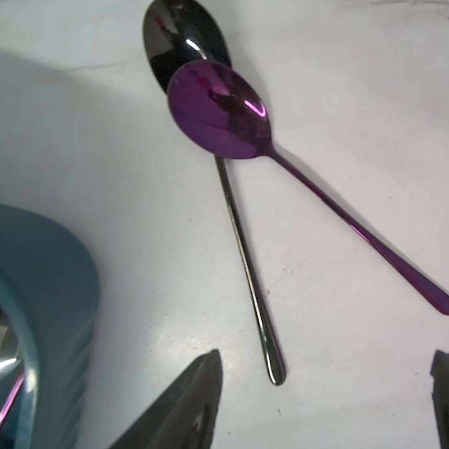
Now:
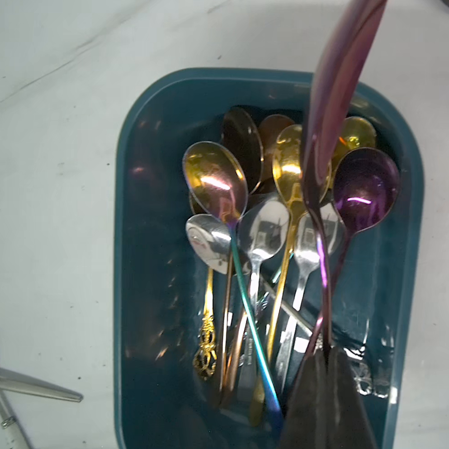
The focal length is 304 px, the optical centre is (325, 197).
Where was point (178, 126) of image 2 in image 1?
out of view
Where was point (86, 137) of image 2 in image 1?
out of view
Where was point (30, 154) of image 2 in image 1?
out of view
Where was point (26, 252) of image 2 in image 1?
out of view
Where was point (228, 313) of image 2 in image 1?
out of view
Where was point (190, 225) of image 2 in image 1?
out of view
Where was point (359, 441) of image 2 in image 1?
on the gripper
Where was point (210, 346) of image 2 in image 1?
out of view
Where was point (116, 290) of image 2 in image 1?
out of view
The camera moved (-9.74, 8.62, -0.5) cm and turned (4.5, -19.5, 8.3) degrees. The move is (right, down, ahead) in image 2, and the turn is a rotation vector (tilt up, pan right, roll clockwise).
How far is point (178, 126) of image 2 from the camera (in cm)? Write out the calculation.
Match in image 1: out of view, so can't triangulate
Depth by eye ≈ 18.6 cm
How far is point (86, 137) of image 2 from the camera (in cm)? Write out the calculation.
Match in image 1: out of view, so can't triangulate
Depth by eye ≈ 24.9 cm
